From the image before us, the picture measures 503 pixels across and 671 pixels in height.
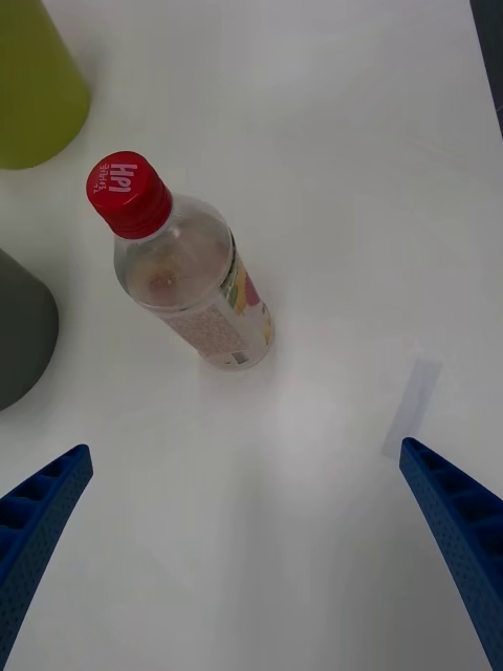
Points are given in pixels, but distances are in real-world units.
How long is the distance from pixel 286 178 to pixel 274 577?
0.344 m

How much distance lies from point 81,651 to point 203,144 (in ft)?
1.544

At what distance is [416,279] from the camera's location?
34.1cm

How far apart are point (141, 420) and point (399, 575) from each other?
0.764 feet

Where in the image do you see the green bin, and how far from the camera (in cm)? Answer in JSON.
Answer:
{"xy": [31, 84], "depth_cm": 40.8}

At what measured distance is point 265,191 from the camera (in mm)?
398

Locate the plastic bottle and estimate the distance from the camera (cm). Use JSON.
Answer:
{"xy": [189, 272], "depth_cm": 20.6}

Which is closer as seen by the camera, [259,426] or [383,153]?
[259,426]

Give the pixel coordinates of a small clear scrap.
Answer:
(411, 409)

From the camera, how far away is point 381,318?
1.112 ft

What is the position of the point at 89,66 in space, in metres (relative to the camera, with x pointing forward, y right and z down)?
(0.507, -0.200, -0.337)

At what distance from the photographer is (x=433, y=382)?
1.037 ft

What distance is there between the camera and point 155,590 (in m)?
0.319

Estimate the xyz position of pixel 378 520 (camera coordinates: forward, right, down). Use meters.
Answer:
(0.298, 0.094, 0.133)

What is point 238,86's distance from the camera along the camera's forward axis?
1.453ft

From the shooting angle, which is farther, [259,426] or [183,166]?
[183,166]

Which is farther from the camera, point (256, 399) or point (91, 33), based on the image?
point (91, 33)

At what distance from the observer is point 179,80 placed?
18.32 inches

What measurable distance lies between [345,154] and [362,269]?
4.78 inches

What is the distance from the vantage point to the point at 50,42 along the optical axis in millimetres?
412

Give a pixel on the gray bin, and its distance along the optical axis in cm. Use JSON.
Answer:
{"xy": [21, 330], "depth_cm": 35.6}
